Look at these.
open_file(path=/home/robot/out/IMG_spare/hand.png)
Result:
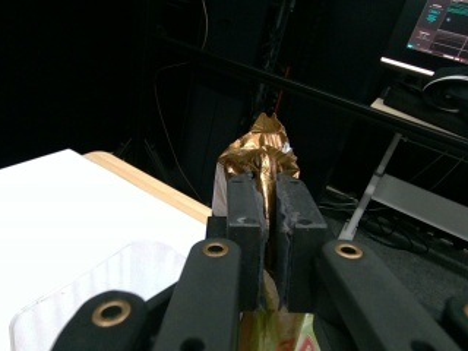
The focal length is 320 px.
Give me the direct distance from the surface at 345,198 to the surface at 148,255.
Somewhere around 1.81 metres.
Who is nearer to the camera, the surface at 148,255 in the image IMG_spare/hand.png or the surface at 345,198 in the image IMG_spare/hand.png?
The surface at 148,255 in the image IMG_spare/hand.png is closest.
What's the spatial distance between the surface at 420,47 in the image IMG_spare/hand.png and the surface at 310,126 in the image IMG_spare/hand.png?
0.54 metres or so.
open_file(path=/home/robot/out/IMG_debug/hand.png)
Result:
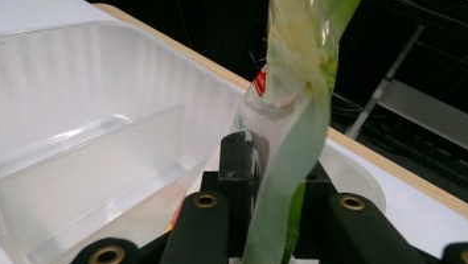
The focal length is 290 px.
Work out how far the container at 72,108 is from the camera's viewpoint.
0.24 metres or so.
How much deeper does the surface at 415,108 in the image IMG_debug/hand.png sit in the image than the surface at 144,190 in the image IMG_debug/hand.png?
Something like 1.17 metres.
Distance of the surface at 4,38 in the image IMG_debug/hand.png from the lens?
Around 0.18 metres.
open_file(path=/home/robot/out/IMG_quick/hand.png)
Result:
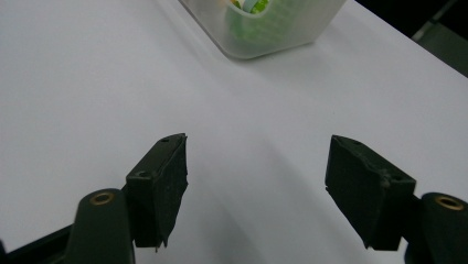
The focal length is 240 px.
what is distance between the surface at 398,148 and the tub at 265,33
The distance is about 0.16 metres.
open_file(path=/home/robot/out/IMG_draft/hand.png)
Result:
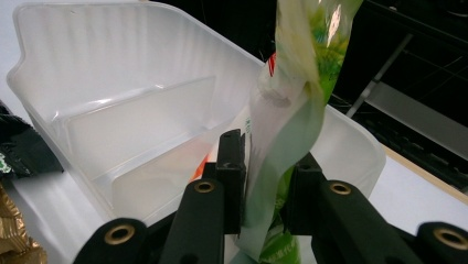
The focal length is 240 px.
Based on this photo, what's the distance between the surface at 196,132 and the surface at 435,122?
It comes to 1.55 metres.
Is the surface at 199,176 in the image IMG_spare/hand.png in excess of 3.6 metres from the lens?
no
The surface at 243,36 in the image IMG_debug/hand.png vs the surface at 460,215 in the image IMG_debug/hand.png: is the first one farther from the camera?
yes
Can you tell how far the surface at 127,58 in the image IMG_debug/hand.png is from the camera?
0.24 metres.
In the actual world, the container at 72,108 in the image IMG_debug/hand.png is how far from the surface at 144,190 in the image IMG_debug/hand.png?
~0.09 metres
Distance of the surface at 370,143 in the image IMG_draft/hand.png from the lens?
Its depth is about 0.15 metres.
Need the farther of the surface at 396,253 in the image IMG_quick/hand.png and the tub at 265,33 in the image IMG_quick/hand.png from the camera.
The tub at 265,33 in the image IMG_quick/hand.png, by depth.
